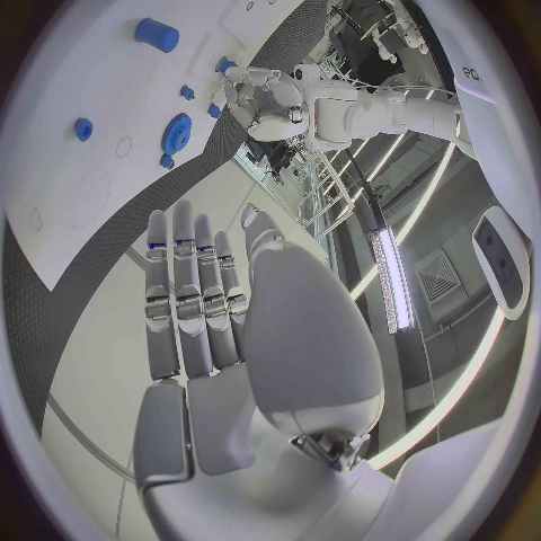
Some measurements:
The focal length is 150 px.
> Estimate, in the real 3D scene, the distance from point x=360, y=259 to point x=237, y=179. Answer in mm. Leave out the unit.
2449
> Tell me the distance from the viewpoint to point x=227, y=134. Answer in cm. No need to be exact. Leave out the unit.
43
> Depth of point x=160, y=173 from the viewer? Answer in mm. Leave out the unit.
233
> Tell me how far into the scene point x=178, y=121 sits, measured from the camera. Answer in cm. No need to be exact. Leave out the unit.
17
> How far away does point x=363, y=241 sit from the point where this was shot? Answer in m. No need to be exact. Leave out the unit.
2.57
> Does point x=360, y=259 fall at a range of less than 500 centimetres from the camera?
Yes
